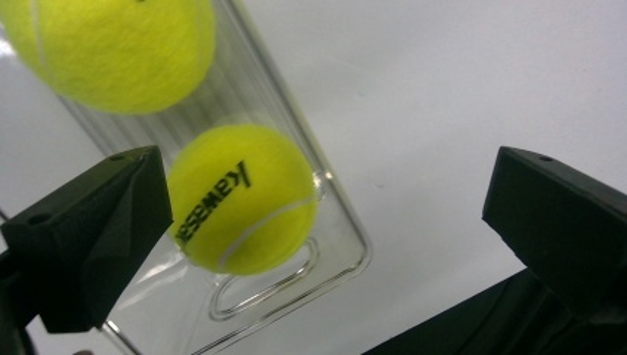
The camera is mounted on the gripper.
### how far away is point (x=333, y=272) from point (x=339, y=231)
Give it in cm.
3.0 cm

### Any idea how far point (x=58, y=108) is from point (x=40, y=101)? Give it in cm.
0.8 cm

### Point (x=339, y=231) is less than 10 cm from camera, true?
no

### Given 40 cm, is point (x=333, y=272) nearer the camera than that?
yes

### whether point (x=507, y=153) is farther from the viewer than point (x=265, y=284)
no

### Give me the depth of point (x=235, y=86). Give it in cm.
16.5 cm

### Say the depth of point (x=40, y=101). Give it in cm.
15.3 cm

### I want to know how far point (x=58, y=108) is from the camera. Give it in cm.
15.5 cm

